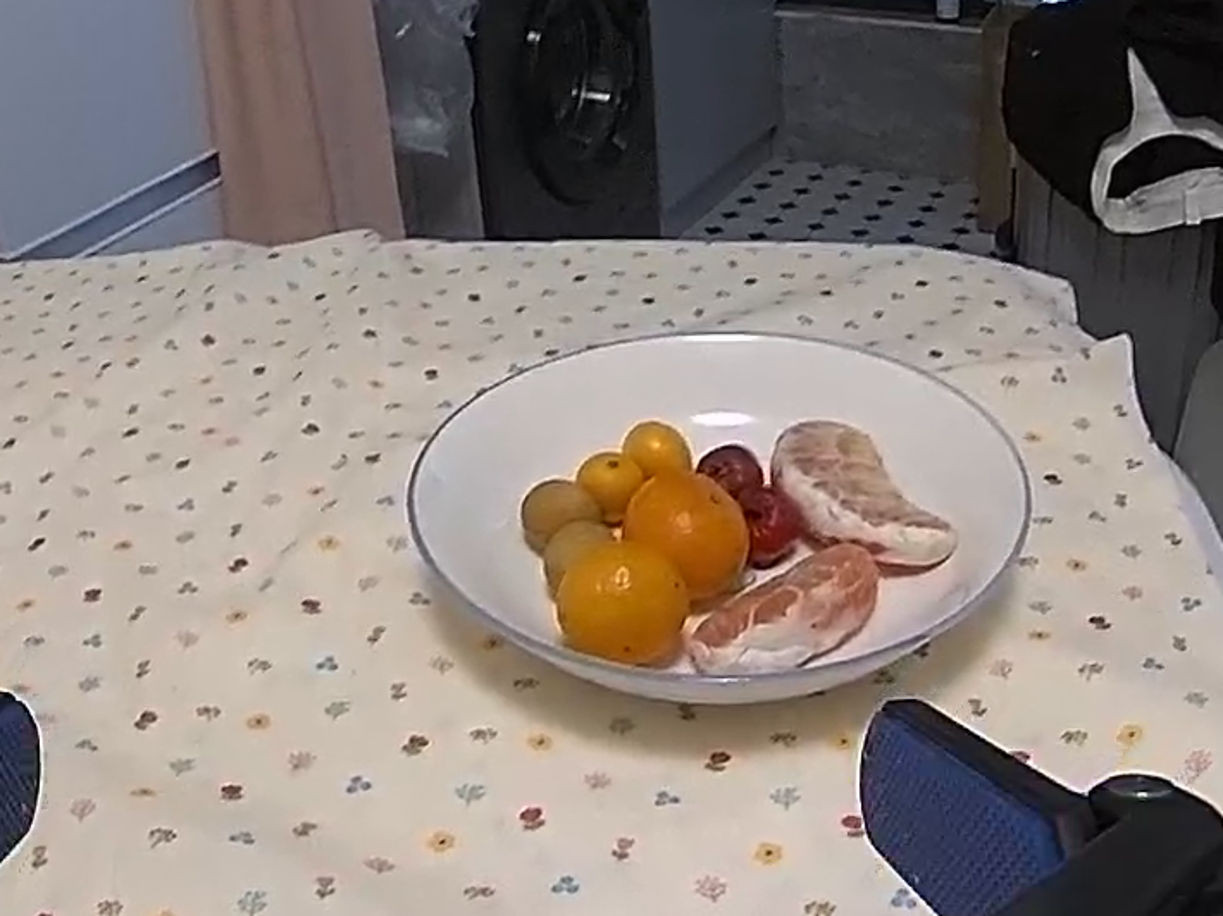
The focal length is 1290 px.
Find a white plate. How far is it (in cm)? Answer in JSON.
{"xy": [536, 422], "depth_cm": 48.0}
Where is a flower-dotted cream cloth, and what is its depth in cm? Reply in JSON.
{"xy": [324, 820], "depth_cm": 34.8}
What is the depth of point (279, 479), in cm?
51.3
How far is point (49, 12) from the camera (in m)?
1.208
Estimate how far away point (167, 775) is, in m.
0.369
